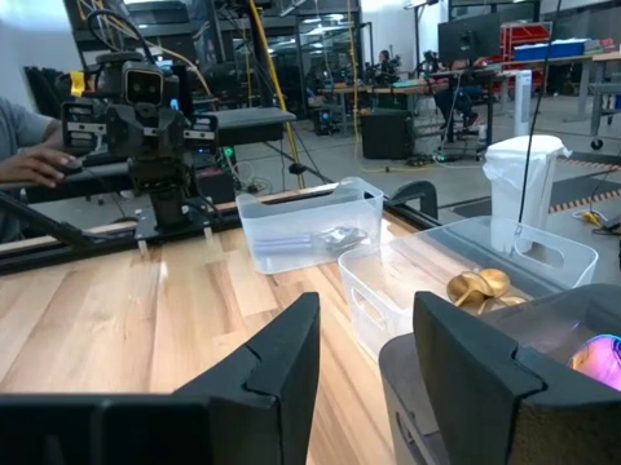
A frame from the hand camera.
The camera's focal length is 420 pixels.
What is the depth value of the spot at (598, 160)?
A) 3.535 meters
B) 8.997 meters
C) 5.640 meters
A
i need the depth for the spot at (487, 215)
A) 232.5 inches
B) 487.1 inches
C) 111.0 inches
C
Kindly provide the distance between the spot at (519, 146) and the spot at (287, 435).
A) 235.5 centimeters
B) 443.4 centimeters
A
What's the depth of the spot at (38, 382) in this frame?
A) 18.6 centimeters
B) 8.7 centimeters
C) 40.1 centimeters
C
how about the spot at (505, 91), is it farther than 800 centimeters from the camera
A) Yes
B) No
B
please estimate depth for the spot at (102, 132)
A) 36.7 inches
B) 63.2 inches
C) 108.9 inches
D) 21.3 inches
D
